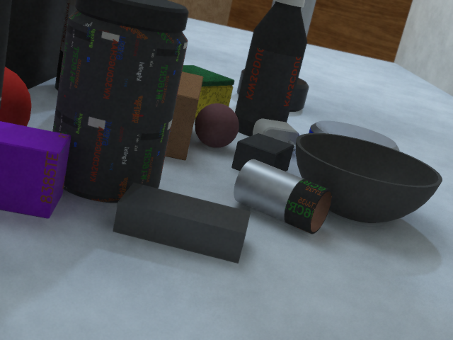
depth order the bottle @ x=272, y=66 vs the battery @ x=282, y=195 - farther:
The bottle
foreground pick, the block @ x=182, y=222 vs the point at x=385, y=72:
The block @ x=182, y=222
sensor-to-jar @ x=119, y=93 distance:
385 millimetres
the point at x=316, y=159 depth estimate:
460 millimetres
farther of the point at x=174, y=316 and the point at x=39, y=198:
The point at x=39, y=198
